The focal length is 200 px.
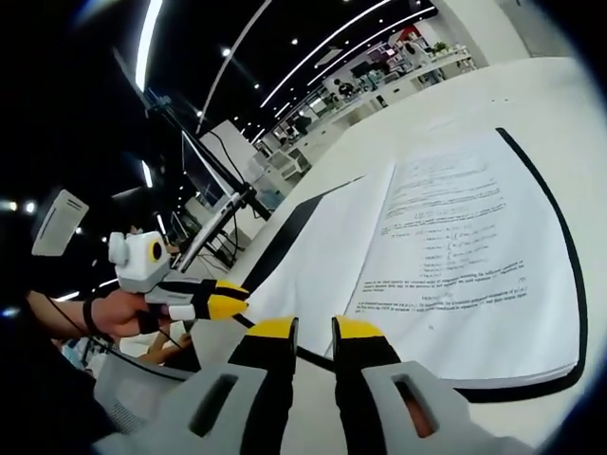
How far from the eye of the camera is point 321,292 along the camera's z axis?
0.207m

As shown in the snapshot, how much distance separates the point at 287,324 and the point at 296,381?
0.331 ft

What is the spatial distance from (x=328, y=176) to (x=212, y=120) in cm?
509.0

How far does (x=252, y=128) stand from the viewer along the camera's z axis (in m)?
4.865

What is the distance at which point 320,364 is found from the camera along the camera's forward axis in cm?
14.6

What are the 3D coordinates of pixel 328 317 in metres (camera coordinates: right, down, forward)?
(0.016, 0.078, 0.173)

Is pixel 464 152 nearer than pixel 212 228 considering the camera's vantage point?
Yes

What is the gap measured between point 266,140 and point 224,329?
5.553m

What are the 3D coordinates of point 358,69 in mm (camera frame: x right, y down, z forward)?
(1274, -4429, 4035)

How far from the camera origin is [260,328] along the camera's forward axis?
3.49 inches

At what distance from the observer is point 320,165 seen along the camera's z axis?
2.381 ft

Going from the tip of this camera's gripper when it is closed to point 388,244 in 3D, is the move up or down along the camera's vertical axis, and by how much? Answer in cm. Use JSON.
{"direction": "up", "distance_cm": 5.0}

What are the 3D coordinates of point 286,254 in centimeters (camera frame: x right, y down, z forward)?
(-4.2, 3.9, 34.6)

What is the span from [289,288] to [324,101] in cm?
589.0

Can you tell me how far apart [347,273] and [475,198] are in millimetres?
150

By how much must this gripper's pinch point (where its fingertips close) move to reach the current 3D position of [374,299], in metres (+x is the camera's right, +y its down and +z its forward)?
(0.047, -0.007, 0.027)

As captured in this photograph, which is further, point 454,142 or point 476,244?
point 454,142

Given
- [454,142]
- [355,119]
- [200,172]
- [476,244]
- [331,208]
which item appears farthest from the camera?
[355,119]

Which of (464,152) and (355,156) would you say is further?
(355,156)

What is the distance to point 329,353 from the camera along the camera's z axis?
0.140 meters

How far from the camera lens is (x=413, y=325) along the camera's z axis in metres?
0.110

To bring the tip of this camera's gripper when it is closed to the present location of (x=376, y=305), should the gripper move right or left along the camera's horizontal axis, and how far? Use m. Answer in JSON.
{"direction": "right", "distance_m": 0.047}

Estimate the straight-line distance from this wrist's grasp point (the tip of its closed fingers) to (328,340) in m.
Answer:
0.041

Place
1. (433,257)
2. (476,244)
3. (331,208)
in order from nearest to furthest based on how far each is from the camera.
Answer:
(476,244)
(433,257)
(331,208)

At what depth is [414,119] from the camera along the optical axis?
0.419 meters

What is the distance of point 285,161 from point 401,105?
274.6 centimetres

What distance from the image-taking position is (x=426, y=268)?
136mm
